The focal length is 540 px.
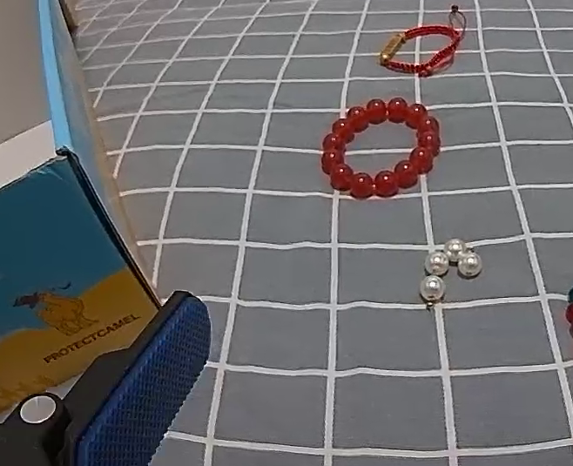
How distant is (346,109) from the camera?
34.9 centimetres

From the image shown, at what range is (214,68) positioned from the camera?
0.410 m

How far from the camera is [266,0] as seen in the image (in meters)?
0.491

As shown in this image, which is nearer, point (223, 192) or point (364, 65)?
point (223, 192)

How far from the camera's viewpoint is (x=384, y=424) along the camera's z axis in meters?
0.210

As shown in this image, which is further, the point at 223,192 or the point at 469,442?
the point at 223,192

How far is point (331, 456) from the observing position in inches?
8.10

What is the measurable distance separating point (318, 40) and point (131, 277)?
0.274 meters

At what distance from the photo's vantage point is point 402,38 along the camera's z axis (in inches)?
15.53

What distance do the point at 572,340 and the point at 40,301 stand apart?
232 millimetres

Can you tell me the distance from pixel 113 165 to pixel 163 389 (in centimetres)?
27.9

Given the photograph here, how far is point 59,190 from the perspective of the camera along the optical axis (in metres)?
0.185

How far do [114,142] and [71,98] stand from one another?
0.410 ft

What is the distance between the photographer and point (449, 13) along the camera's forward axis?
422 millimetres

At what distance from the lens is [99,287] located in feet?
0.738

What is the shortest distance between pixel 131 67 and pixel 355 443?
356 millimetres

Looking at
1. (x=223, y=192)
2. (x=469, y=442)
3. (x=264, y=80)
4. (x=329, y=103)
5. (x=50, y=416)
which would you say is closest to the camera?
(x=50, y=416)

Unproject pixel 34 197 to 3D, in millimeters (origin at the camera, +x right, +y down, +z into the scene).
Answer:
(-93, -9, 181)

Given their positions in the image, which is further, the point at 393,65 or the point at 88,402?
the point at 393,65

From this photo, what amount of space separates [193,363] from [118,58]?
40.4 cm

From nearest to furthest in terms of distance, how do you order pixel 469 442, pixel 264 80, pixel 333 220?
1. pixel 469 442
2. pixel 333 220
3. pixel 264 80

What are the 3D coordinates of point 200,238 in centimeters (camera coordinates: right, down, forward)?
(-4.8, 0.4, 29.8)

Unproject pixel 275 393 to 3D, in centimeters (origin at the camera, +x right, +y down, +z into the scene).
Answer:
(-0.7, 7.0, 22.9)
